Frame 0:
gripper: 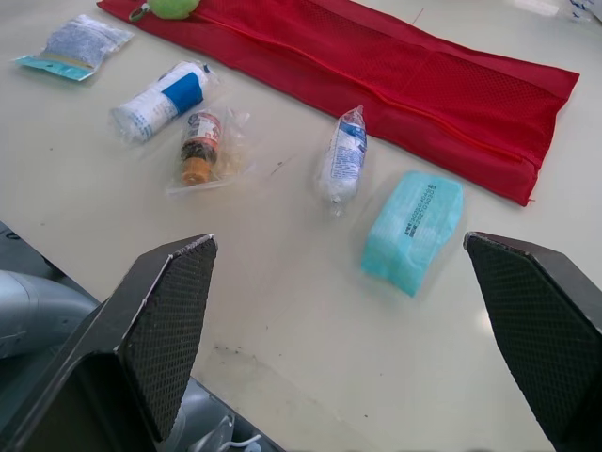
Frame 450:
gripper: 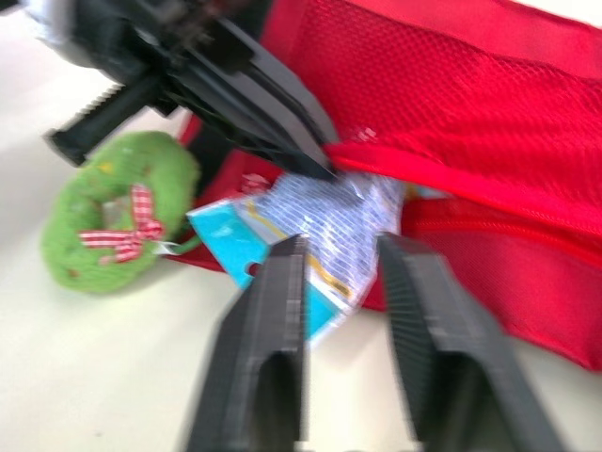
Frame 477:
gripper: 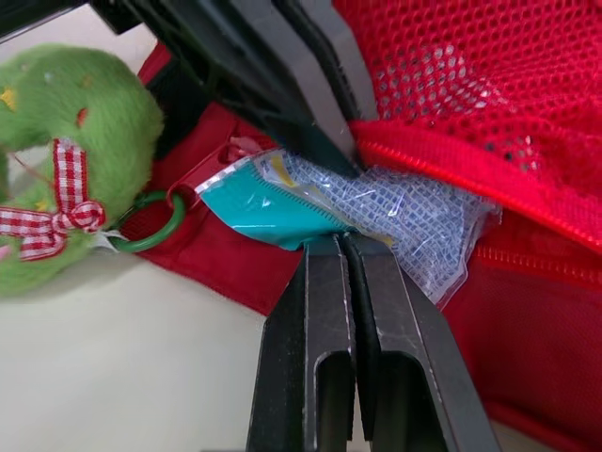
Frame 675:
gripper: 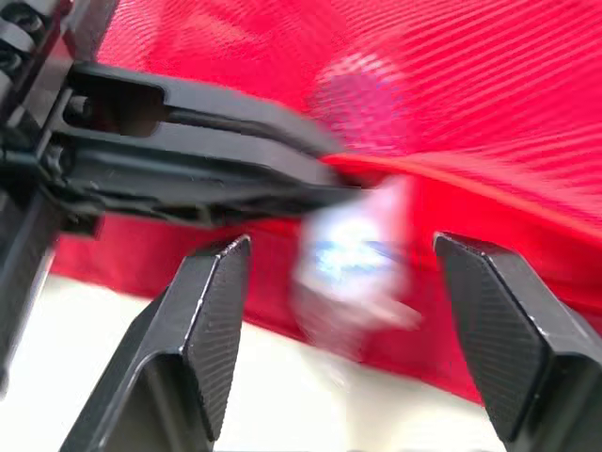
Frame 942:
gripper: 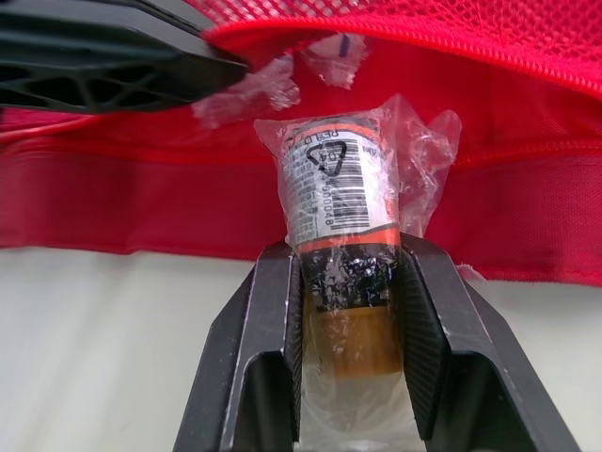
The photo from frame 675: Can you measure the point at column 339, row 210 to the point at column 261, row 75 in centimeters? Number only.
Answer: 9.7
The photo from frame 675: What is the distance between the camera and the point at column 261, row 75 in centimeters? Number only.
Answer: 16.7
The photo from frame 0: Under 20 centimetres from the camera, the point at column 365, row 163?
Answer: no
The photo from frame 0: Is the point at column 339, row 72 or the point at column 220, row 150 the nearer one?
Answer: point at column 220, row 150
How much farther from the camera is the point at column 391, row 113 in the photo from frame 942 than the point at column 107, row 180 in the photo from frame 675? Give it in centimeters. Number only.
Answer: 2.2
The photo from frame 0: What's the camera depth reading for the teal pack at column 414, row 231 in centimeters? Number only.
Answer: 23.3
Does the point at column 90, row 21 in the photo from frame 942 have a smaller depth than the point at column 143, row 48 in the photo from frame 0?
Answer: yes
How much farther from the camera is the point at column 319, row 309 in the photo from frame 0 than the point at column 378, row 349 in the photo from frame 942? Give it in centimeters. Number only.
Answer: 15.5
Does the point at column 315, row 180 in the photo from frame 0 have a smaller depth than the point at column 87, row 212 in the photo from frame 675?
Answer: no
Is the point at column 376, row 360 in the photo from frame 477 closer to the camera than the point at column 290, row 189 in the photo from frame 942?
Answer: yes
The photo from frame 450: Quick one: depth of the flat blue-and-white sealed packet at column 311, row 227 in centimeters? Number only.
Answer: 13.5
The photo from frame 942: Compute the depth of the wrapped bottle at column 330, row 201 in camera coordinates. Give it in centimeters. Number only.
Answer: 8.2
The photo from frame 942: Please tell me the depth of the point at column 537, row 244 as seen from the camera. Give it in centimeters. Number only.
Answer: 9.5
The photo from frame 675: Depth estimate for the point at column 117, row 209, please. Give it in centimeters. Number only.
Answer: 8.8
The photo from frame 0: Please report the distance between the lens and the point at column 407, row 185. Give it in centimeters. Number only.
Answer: 26.0
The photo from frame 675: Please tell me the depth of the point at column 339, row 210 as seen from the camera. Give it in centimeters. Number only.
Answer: 9.8
